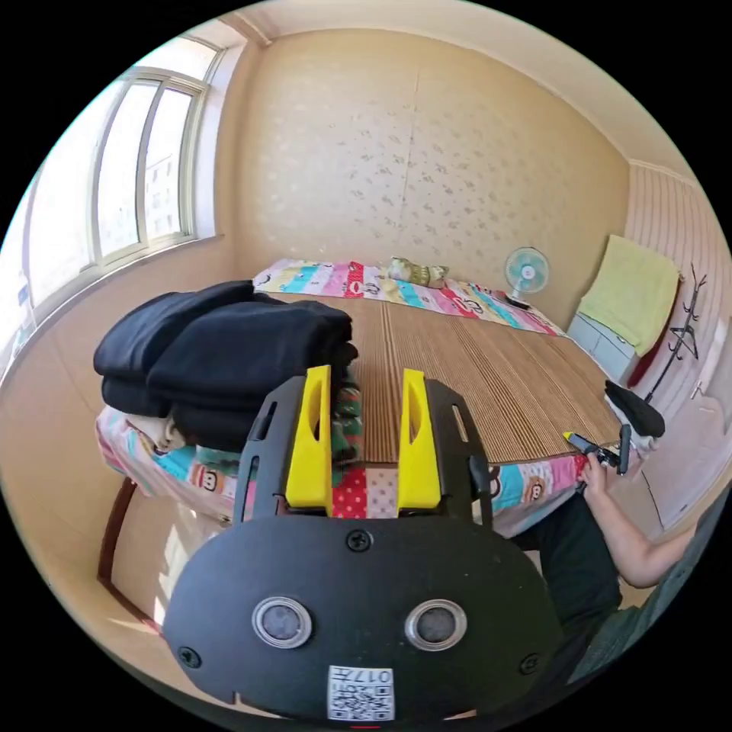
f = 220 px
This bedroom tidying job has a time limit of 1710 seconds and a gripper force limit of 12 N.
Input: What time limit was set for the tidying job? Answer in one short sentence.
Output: The time limit is 1710 seconds.
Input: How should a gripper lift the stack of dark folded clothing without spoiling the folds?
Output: Support it from underneath, keeping it level
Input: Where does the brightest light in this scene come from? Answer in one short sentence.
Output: Bright daylight comes in through the window on the left.
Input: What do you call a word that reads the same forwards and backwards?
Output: A palindrome
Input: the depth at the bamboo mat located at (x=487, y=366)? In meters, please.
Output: Roughly 0.80m from the viewpoint.
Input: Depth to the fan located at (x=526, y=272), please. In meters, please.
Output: Close to 1.48m.
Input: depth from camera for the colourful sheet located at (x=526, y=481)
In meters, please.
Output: 0.40m from the camera.
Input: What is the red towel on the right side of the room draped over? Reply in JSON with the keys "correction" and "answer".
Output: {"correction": "The towel is pale yellow-green, not red", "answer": "a white cabinet"}
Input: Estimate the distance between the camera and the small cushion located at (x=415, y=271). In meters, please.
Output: Looks like 1.64m.
